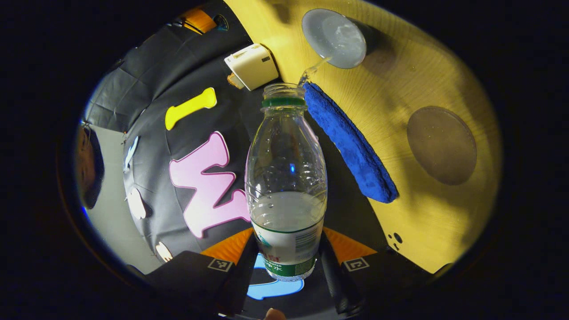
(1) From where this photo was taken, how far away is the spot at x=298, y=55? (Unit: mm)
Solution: About 216 mm.
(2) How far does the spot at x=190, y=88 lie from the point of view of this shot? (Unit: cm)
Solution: About 44.8 cm.
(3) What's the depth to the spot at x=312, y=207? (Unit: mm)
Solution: About 88 mm.
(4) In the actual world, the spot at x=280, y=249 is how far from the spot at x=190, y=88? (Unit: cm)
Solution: About 71.1 cm.
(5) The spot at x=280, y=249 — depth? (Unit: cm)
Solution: About 8.9 cm.
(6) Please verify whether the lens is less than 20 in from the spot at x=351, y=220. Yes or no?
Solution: Yes.
